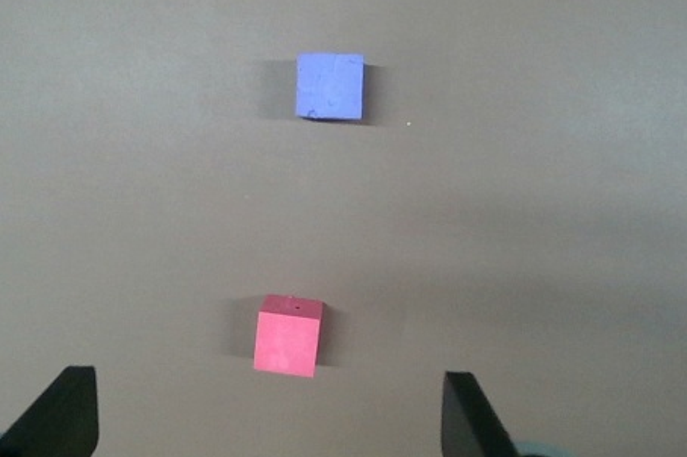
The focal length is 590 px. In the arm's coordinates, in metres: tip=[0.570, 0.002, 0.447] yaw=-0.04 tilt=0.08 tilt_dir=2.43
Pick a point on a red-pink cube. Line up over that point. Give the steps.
Red-pink cube: pixel (288, 336)
Going straight down, the gripper lands at: (324, 225)
Gap right in the picture ≈ -0.036 m
Gap up in the picture ≈ -0.102 m
Picture right, in the arm's axes = (cos(yaw), sin(yaw)) = (cos(-0.04), sin(-0.04)) = (0.999, -0.040)
Picture up, in the arm's axes = (-sin(yaw), cos(yaw)) = (0.040, 0.999)
Move = gap right · picture right + gap up · picture up = -0.036 · (0.999, -0.040) + (-0.102) · (0.040, 0.999) = (-0.040, -0.100) m
Goal = tip + move = (0.570, 0.002) + (-0.040, -0.100) = (0.530, -0.098) m
Distance to move = √((-0.040)² + (-0.100)²) = 0.108 m
Lined up before the move (within 0.02 m)? 0.108 ≥ 0.02, so no
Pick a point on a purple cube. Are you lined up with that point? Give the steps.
Purple cube: pixel (330, 90)
Going straight down, the gripper lands at: (324, 225)
Gap right in the picture ≈ 0.011 m
Gap up in the picture ≈ 0.134 m
Picture right, in the arm's axes = (cos(yaw), sin(yaw)) = (cos(-0.04), sin(-0.04)) = (0.999, -0.040)
Picture up, in the arm's axes = (-sin(yaw), cos(yaw)) = (0.040, 0.999)
Move = gap right · picture right + gap up · picture up = 0.011 · (0.999, -0.040) + 0.134 · (0.040, 0.999) = (0.016, 0.133) m
Goal = tip + move = (0.570, 0.002) + (0.016, 0.133) = (0.586, 0.135) m
Distance to move = √(0.016² + 0.133²) = 0.134 m
Lined up (within 0.02 m)? 0.134 ≥ 0.02, so no
